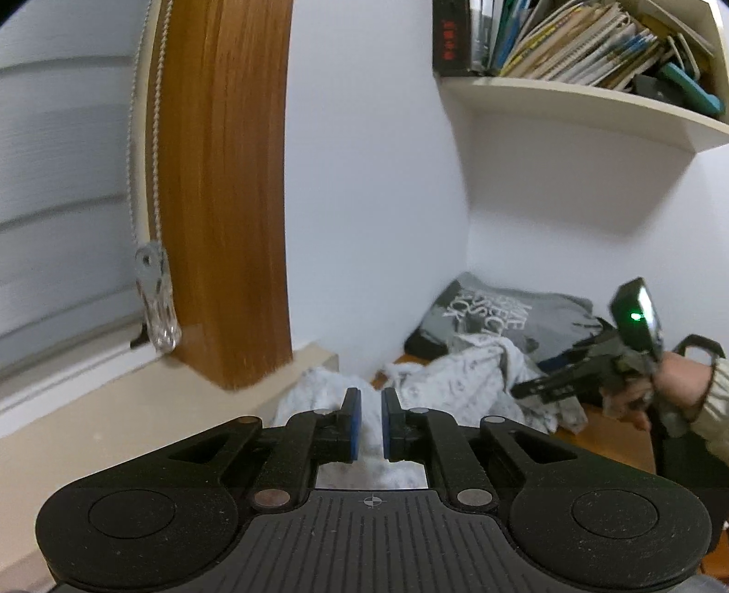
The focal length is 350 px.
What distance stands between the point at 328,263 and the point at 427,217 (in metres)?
0.264

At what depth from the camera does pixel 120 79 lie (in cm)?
18.7

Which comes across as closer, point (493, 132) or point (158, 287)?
point (158, 287)

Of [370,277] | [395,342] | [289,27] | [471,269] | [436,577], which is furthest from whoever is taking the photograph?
[471,269]

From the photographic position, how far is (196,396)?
24.9 centimetres

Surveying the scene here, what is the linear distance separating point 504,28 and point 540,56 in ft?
0.253

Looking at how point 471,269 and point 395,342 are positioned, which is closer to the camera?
point 395,342

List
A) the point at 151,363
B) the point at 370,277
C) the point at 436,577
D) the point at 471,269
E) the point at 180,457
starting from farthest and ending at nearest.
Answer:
1. the point at 471,269
2. the point at 370,277
3. the point at 151,363
4. the point at 180,457
5. the point at 436,577

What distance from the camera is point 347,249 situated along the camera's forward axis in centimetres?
39.0

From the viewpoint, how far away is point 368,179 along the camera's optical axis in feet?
1.308

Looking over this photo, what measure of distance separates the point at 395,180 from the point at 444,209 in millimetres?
201

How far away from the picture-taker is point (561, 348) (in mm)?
510

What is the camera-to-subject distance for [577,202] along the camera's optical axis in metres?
0.641

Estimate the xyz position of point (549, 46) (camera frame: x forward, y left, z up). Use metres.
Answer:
(0.404, -0.302, 0.422)

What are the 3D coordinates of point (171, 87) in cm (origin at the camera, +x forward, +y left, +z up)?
(19.5, 14.5, 15.8)

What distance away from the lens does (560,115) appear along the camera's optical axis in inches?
21.61

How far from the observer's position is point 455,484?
61 millimetres

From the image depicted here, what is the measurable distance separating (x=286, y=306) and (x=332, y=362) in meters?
0.076

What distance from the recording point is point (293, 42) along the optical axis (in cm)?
25.4

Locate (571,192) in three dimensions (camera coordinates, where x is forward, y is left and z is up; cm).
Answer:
(64.1, -45.3, 23.4)

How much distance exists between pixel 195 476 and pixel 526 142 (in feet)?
2.660

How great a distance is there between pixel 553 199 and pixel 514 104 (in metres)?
0.231

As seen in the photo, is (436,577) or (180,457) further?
(180,457)
